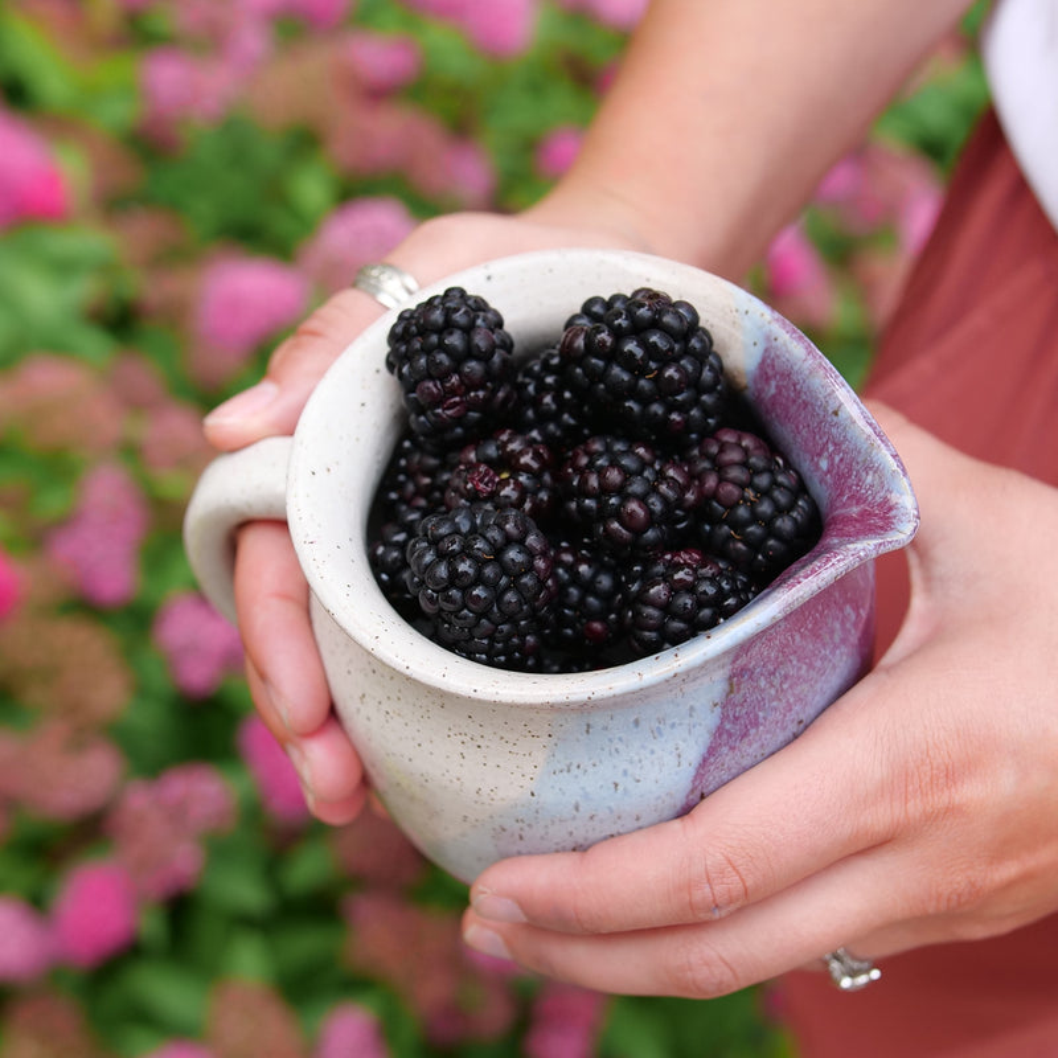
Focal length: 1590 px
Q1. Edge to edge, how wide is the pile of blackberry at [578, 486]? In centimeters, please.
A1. 8 centimeters

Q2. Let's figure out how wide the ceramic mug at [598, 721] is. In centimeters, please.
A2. 12 centimeters

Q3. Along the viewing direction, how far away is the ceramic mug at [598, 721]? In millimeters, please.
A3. 260 millimeters

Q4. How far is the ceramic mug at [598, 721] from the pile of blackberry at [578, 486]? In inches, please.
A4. 2 inches

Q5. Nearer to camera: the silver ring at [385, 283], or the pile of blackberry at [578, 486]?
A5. the pile of blackberry

